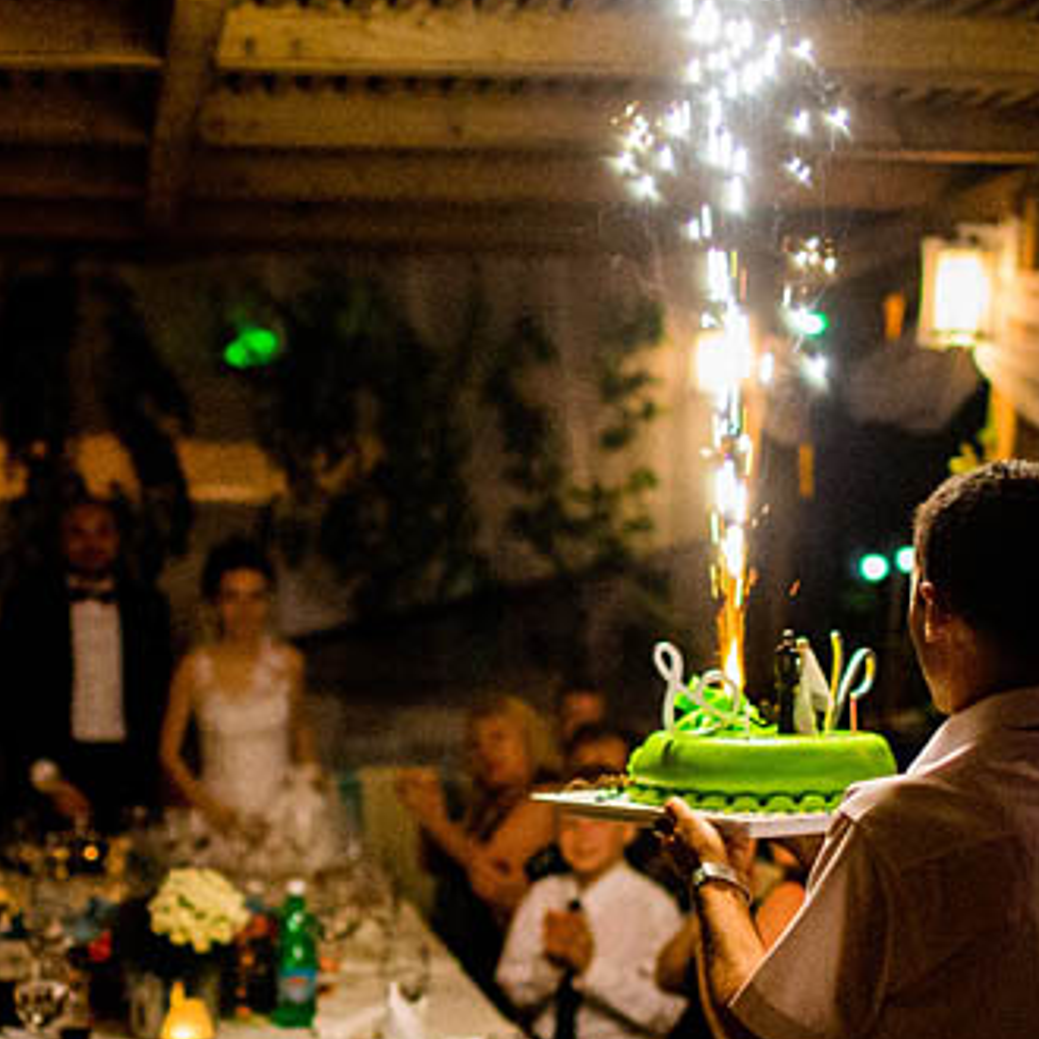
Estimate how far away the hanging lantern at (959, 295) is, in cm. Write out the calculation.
Edges: (965, 229), (965, 350)
Physical size ≈ 36.5 cm
Size in pixels = 350 − 229 = 121 px
Focal length ≈ 1980 px
Depth = focal length × physical size ÷ size in pixels = 1980 × 36.5 ÷ 121 = 597.3 cm
